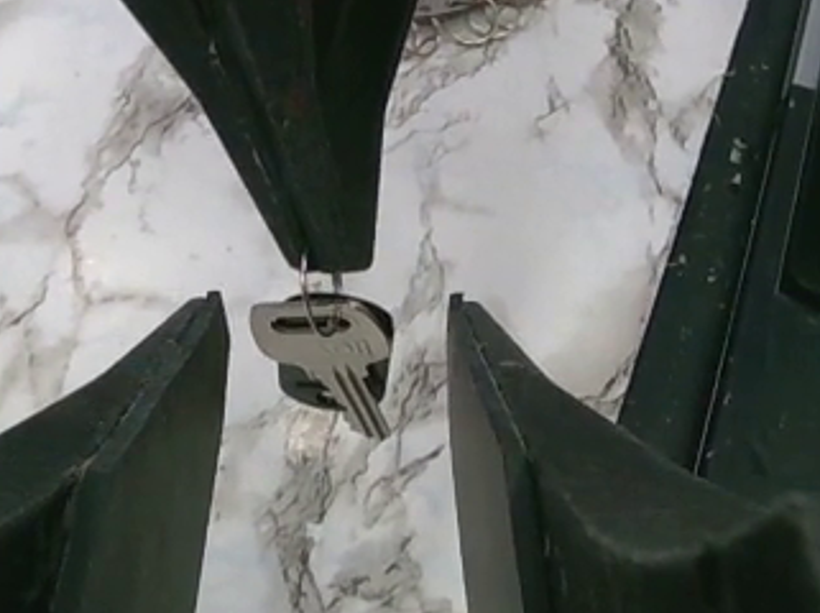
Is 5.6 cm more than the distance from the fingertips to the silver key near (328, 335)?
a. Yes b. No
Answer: a.
